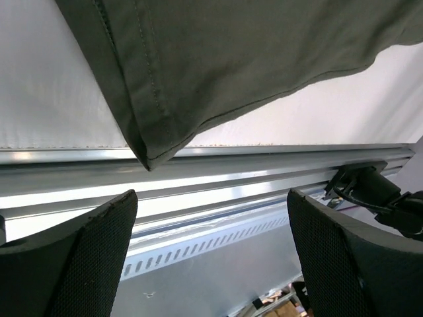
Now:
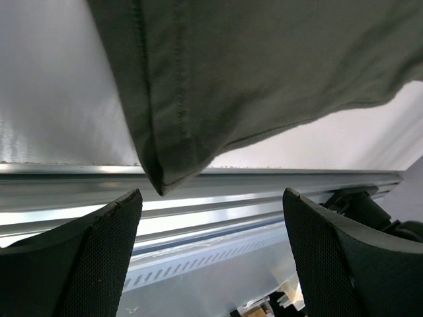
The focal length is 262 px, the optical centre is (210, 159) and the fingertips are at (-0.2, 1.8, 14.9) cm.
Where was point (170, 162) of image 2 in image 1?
[152, 137]
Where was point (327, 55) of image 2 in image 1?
[292, 27]
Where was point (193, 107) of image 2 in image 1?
[167, 86]
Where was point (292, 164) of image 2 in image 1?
[286, 140]
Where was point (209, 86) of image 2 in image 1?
[179, 65]
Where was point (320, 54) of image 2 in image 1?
[285, 26]
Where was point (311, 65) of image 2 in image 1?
[278, 37]
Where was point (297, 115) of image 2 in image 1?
[274, 88]
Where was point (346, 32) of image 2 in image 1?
[307, 2]
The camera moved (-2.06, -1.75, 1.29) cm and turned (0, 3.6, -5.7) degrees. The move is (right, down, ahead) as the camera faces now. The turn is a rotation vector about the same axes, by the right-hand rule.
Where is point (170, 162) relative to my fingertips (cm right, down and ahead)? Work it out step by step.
In image 1: (152, 137)
Lens distortion: small
Corrected for the turn = (152, 137) rotated by (0, -3.6, 5.7) degrees = (137, 130)
Shift in x = 137 - 170 = -33 px
Pixels from centre = 137 - 210 = -73 px
Depth = (focal length * move right - pixels from centre * move ahead) / shift = (262 * (-2.06) - (-73) * 1.29) / (-33) = (-539.72 - (-94.17)) / (-33) = -445.55 / (-33) = 13.5 cm
Right of the camera = (x - centre x) * depth / focal length = (170 - 210) * 13.5 / 262 = -2.1 cm
Down from the camera = (y - centre y) * depth / focal length = (162 - 159) * 13.5 / 262 = 0.2 cm
Offset = (right, down, depth) - fingertips = (-2.1, 0.2, 13.5) - (-0.2, 1.8, 14.9) = (-1.9, -1.6, -1.4) cm
Would the fingertips close on that exact spot? no
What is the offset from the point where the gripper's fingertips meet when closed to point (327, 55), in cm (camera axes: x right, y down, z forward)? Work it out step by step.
In image 1: (292, 27)
Lens distortion: small
Corrected for the turn = (292, 27) rotated by (0, -3.6, 5.7) degrees = (287, 37)
Shift in x = 287 - 327 = -40 px
Pixels from centre = 287 - 210 = 77 px
Depth = (focal length * move right - pixels from centre * move ahead) / shift = (262 * (-2.06) - 77 * 1.29) / (-40) = (-539.72 - 99.33) / (-40) = -639.05 / (-40) = 16.0 cm
Right of the camera: about 7.3 cm
Down from the camera: about -6.4 cm
Offset = (right, down, depth) - fingertips = (7.3, -6.4, 16.0) - (-0.2, 1.8, 14.9) = (7.5, -8.2, 1.1) cm
Would the fingertips close on that exact spot? no
